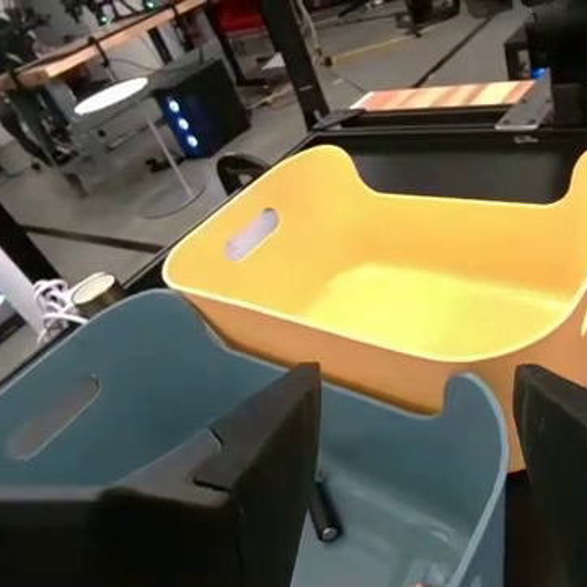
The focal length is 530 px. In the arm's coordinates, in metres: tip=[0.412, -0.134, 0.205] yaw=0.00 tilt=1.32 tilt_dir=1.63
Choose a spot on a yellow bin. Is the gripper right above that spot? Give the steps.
Yellow bin: at (445, 302)
Where the gripper would land: below the image
Gap right in the image ≈ 0.013 m
Gap up in the image ≈ 0.268 m
Image right, in the arm's axes = (cos(yaw), sin(yaw)) = (cos(0.00), sin(0.00)) = (1.000, 0.000)
Image up, in the arm's axes = (-sin(yaw), cos(yaw)) = (0.000, 1.000)
Move = gap right × image right + gap up × image up = 0.013 × (1.000, 0.000) + 0.268 × (0.000, 1.000) = (0.013, 0.268) m
New position = tip + move = (0.412, -0.134) + (0.013, 0.268) = (0.425, 0.134) m
Length of the move = √(0.013² + 0.268²) = 0.268 m
Lined up (within 0.02 m)? 0.268 ≥ 0.02, so no
